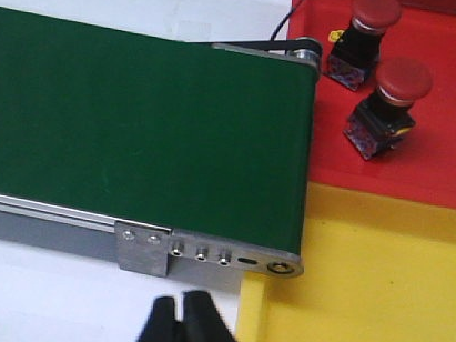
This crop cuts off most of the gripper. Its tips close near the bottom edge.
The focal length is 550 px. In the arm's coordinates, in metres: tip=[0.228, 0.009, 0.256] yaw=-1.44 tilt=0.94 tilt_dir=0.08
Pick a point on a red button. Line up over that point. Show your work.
Red button: pixel (376, 9)
Spot straight below the gripper: below the picture
Offset right in the picture ≈ 0.156 m
Offset up in the picture ≈ 0.301 m
Picture right, in the arm's axes = (cos(yaw), sin(yaw)) = (cos(-1.44), sin(-1.44)) = (0.130, -0.991)
Picture up, in the arm's axes = (-sin(yaw), cos(yaw)) = (0.991, 0.130)
Move = offset right × picture right + offset up × picture up = 0.156 × (0.130, -0.991) + 0.301 × (0.991, 0.130) = (0.319, -0.115) m
Goal = tip + move = (0.228, 0.009) + (0.319, -0.115) = (0.547, -0.106) m
Distance to move = √(0.319² + (-0.115)²) = 0.339 m
Lined up before moving (within 0.02 m)? 0.339 ≥ 0.02, so no
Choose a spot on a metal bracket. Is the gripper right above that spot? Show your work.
Metal bracket: pixel (142, 244)
Spot straight below the gripper: below the picture
Offset right in the picture ≈ -0.016 m
Offset up in the picture ≈ 0.119 m
Picture right, in the arm's axes = (cos(yaw), sin(yaw)) = (cos(-1.44), sin(-1.44)) = (0.130, -0.991)
Picture up, in the arm's axes = (-sin(yaw), cos(yaw)) = (0.991, 0.130)
Move = offset right × picture right + offset up × picture up = -0.016 × (0.130, -0.991) + 0.119 × (0.991, 0.130) = (0.116, 0.031) m
Goal = tip + move = (0.228, 0.009) + (0.116, 0.031) = (0.344, 0.040) m
Distance to move = √(0.116² + 0.031²) = 0.120 m
Lined up (within 0.02 m)? 0.120 ≥ 0.02, so no
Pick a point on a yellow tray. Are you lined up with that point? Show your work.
Yellow tray: pixel (401, 340)
Spot straight below the gripper: below the picture
Offset right in the picture ≈ 0.156 m
Offset up in the picture ≈ 0.078 m
Picture right, in the arm's axes = (cos(yaw), sin(yaw)) = (cos(-1.44), sin(-1.44)) = (0.130, -0.991)
Picture up, in the arm's axes = (-sin(yaw), cos(yaw)) = (0.991, 0.130)
Move = offset right × picture right + offset up × picture up = 0.156 × (0.130, -0.991) + 0.078 × (0.991, 0.130) = (0.098, -0.144) m
Goal = tip + move = (0.228, 0.009) + (0.098, -0.144) = (0.326, -0.135) m
Distance to move = √(0.098² + (-0.144)²) = 0.174 m
Lined up (within 0.02 m)? 0.174 ≥ 0.02, so no
